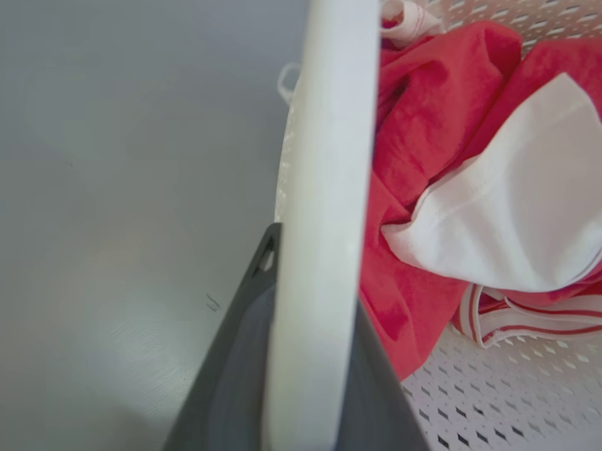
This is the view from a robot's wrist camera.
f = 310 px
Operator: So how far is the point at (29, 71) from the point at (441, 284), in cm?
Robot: Roughly 37 centimetres.
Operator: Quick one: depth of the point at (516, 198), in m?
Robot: 0.14 metres or so.
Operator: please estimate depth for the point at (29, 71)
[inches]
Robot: It's about 10 inches away.
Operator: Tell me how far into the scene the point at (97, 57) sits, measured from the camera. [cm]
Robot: I'd estimate 27 centimetres.
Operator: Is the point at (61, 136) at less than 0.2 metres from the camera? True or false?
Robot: false
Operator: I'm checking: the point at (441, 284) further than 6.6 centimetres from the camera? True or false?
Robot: true
